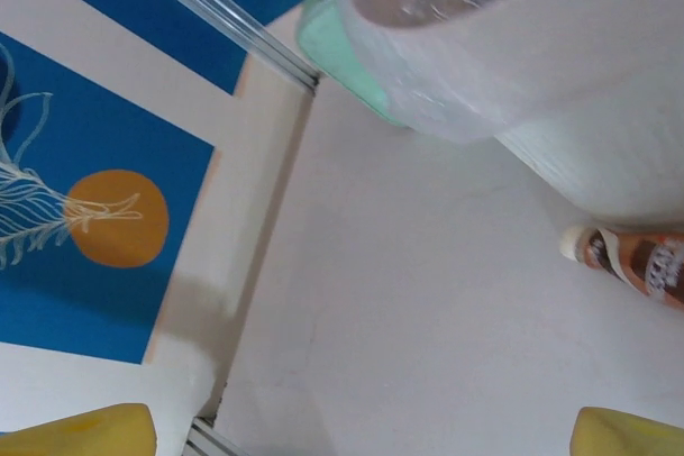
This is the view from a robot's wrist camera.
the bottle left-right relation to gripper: right
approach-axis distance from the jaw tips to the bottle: 8.6 in
